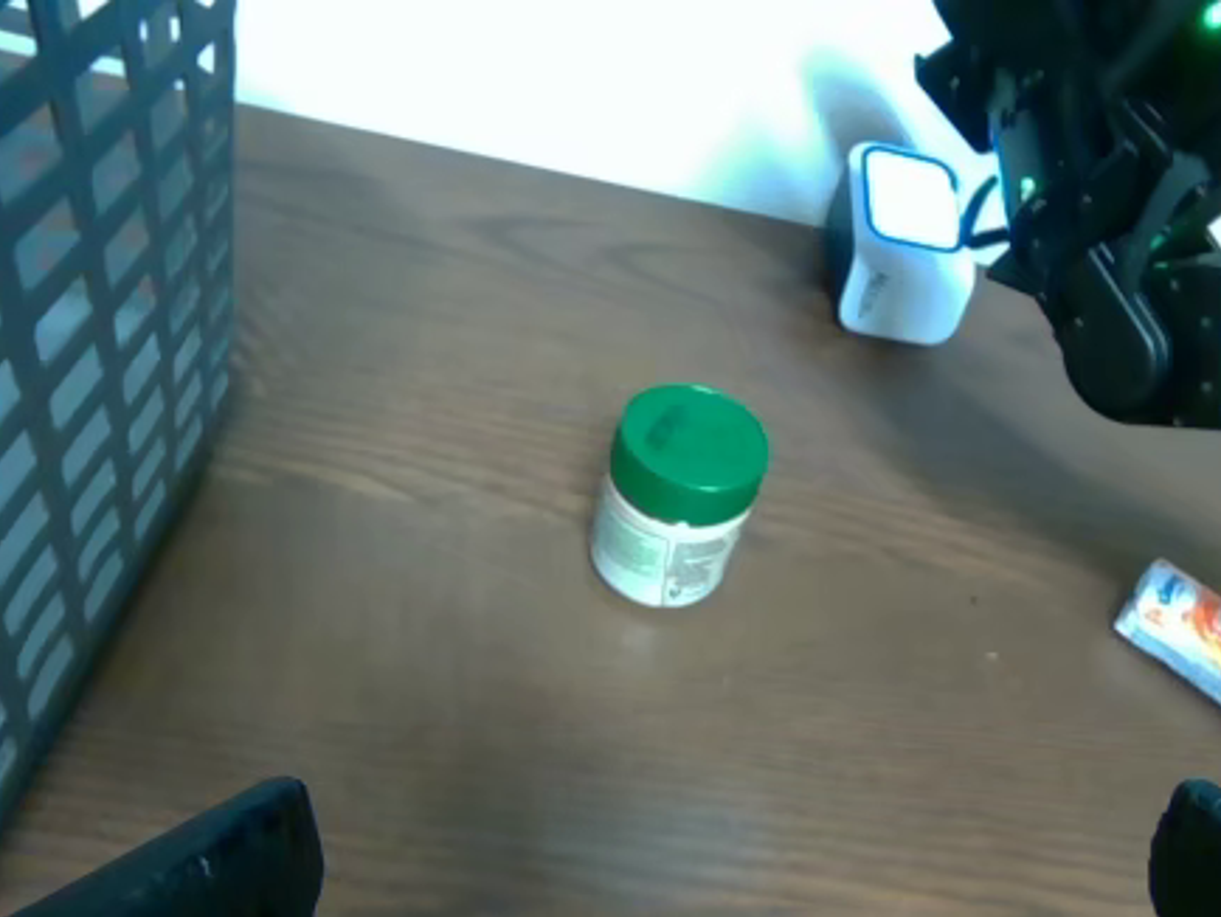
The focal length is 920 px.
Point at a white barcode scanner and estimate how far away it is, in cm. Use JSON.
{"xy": [896, 251], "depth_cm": 58.8}
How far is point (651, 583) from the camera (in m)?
0.411
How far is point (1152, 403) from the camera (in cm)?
33.3
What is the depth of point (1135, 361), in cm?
32.8
